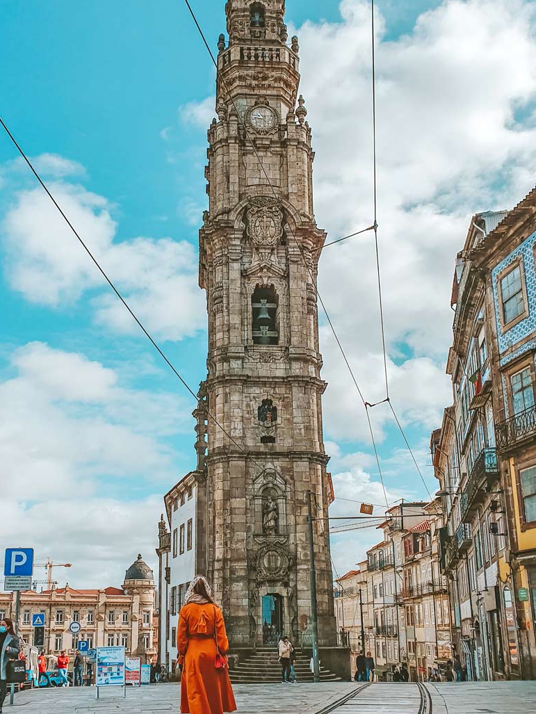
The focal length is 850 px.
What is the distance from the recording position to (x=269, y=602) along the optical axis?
38.0 meters

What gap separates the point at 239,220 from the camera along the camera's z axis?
41726 millimetres

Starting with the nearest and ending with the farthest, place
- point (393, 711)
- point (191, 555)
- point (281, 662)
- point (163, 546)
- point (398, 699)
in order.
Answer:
point (393, 711) < point (398, 699) < point (281, 662) < point (191, 555) < point (163, 546)

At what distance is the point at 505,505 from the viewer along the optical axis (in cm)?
2434

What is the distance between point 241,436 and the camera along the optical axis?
1535 inches

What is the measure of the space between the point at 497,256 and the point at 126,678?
17468mm

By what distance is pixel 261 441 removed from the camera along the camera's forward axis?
39271 mm

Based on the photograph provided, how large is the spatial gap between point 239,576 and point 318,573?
3574 millimetres

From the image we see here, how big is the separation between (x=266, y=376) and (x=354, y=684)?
19791 millimetres

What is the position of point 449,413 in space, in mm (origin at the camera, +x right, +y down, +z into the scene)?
(9383, 2908, 43811)

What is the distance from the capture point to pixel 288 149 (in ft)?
143

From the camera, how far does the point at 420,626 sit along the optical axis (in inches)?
2613

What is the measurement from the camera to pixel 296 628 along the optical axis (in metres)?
36.9

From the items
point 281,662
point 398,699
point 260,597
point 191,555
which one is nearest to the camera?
point 398,699

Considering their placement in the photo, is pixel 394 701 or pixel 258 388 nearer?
pixel 394 701

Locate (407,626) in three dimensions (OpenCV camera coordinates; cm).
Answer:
(1162, 2238, 7069)

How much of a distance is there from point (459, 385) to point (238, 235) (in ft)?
42.1

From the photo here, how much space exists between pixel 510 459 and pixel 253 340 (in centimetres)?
1882

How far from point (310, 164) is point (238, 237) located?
6.44 meters

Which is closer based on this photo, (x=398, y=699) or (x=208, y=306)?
(x=398, y=699)

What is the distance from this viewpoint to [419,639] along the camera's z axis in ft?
217

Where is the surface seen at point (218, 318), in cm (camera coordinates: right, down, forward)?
(-239, -185, 4088)

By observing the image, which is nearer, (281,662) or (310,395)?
(281,662)
